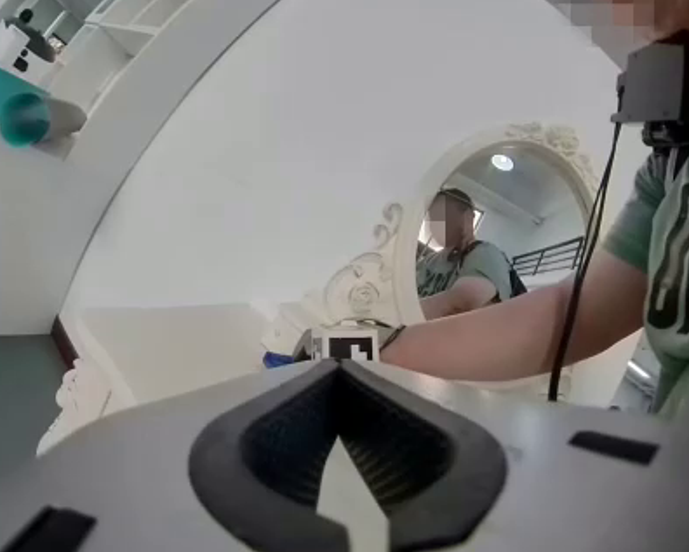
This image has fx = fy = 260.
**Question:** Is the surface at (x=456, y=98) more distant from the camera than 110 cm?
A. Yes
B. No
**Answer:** B

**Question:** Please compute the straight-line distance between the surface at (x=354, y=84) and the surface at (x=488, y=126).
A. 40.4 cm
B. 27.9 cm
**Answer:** A

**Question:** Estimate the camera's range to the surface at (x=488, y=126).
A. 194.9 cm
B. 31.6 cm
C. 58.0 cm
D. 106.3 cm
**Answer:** C

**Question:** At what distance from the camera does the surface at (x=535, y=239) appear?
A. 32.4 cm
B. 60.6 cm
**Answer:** B

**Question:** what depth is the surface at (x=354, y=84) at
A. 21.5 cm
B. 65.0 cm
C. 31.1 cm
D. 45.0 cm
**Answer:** B

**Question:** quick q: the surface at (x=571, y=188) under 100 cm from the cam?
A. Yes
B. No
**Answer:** A

